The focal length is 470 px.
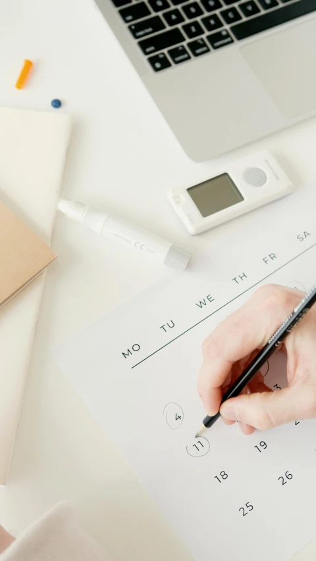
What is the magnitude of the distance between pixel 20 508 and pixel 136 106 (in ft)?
1.40

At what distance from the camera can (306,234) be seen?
50 cm

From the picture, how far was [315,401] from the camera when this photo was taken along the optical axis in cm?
38

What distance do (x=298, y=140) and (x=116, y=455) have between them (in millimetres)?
390

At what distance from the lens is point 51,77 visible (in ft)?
1.77

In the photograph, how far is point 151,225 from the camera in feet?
1.61

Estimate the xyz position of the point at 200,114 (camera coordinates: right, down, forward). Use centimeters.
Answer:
(5, -18, 52)

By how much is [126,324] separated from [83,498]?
6.0 inches

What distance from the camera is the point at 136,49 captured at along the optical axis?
528mm

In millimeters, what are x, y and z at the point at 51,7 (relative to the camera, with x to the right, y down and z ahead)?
(-128, -329, 571)

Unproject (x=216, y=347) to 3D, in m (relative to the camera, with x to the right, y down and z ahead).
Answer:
(0.05, 0.06, 0.41)

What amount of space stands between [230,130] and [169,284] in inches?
7.4

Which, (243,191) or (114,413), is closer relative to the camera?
(114,413)

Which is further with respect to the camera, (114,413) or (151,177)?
(151,177)

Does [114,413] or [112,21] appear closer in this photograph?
[114,413]

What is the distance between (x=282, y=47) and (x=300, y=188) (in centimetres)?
17

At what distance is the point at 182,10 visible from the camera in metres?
0.54

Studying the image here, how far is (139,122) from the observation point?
536 mm

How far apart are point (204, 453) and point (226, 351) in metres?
0.09

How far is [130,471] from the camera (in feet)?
1.32

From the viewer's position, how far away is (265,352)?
1.24ft
